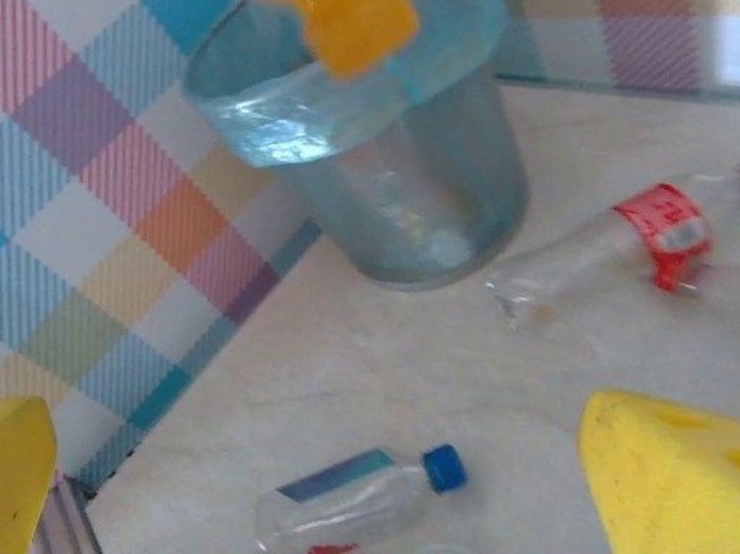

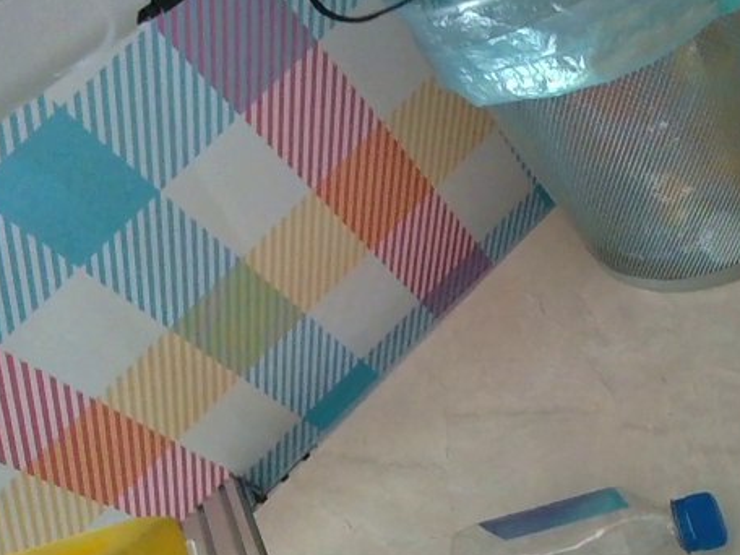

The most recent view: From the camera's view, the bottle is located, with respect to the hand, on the right.
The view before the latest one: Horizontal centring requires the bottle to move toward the left.
